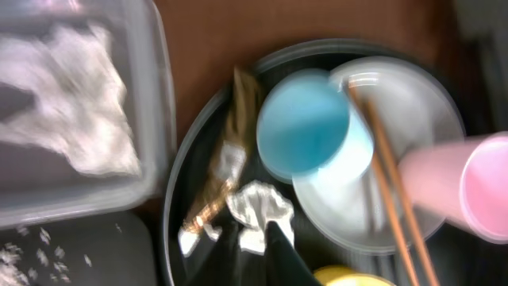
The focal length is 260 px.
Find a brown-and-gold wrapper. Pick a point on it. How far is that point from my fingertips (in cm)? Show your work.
Where the fingertips would meet: pixel (251, 235), depth ≈ 9.5 cm
Brown-and-gold wrapper: pixel (235, 145), depth ≈ 22.7 cm
Ahead = object depth - fingertip depth = 22.7 - 9.5 = 13.2 cm
Right of the fingertips ≈ -1.6 cm
Down from the fingertips ≈ -3.2 cm
Straight-line distance = √(ahead² + right² + down²) = √(13.2² + (-1.6)² + (-3.2)²) = 13.7 cm
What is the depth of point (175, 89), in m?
0.257
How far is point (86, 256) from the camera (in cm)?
23.7
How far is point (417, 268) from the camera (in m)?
0.274
